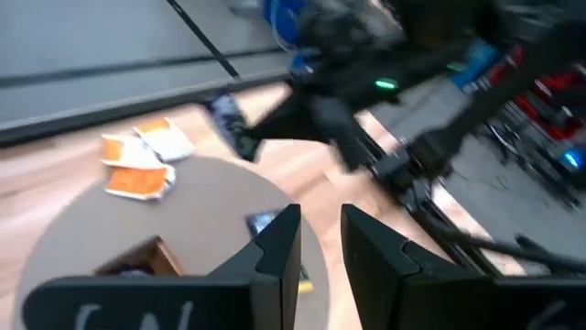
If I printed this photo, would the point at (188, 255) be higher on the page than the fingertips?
no
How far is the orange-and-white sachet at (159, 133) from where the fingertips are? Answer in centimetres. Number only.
44.8
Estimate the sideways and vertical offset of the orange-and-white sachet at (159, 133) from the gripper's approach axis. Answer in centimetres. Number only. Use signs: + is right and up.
-23.4, -5.7
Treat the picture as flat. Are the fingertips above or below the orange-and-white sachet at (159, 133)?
below
